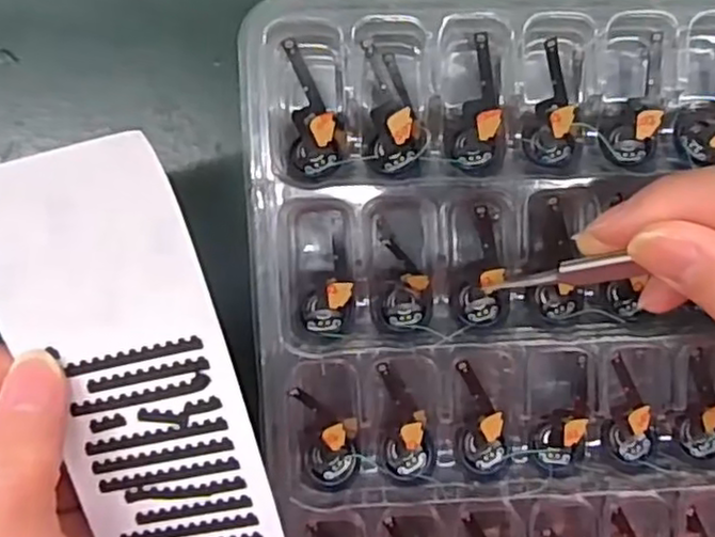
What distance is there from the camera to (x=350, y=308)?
0.229 metres

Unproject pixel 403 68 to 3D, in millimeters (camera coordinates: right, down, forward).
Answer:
(16, -61, 220)

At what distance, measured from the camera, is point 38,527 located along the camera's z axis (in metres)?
0.212

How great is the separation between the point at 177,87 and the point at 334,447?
0.137 m

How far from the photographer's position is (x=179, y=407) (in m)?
0.223

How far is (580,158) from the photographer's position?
0.715 ft

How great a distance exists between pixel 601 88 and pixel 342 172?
0.084m

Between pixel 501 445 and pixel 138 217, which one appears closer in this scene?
pixel 138 217

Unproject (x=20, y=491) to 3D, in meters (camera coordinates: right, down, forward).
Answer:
(-0.087, 0.059, 0.209)

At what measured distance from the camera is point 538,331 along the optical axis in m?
0.222

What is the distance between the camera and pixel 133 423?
0.228m

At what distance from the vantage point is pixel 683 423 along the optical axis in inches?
8.99

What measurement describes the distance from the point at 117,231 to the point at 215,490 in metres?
0.081

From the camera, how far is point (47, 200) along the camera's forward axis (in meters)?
0.207

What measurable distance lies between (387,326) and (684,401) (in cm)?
10.1

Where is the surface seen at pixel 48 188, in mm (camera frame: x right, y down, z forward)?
(-79, -21, 206)

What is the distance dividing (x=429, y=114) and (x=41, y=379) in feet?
0.444

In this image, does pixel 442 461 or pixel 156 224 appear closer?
pixel 156 224

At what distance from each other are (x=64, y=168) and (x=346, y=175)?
7.5 centimetres

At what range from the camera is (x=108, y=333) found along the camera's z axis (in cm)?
22.3
